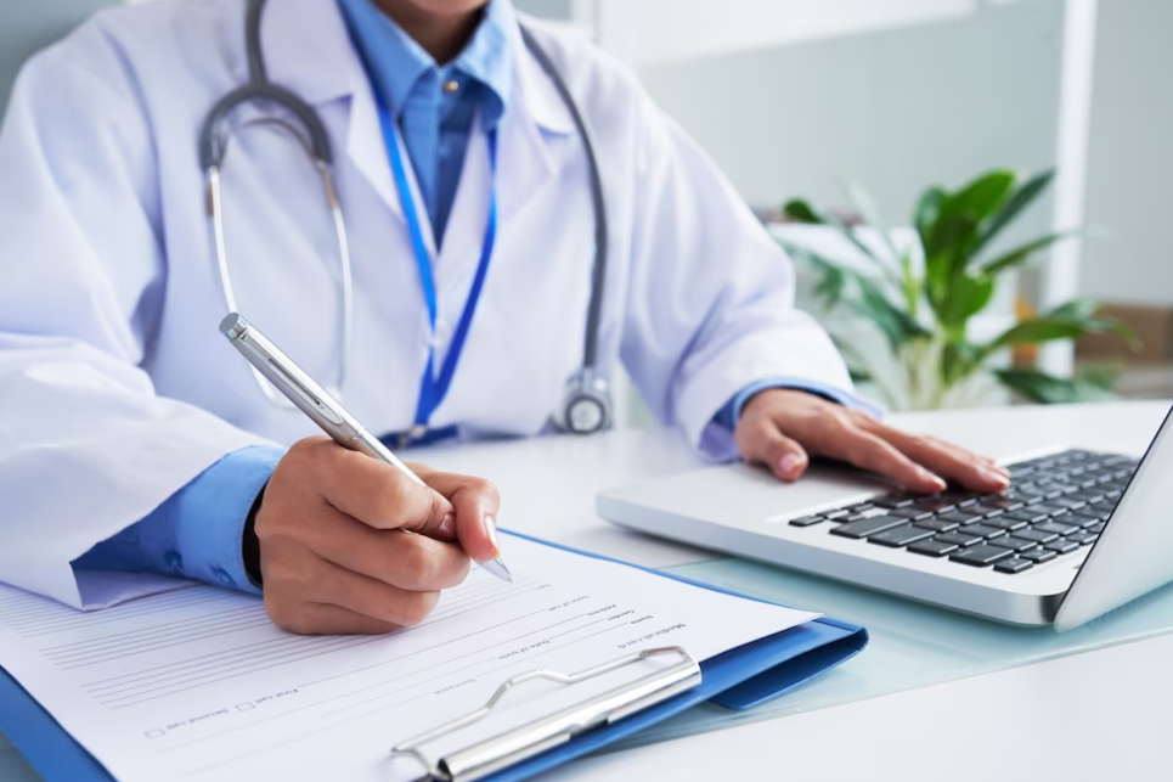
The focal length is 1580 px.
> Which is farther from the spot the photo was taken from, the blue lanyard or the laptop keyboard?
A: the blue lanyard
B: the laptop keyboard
A: the blue lanyard
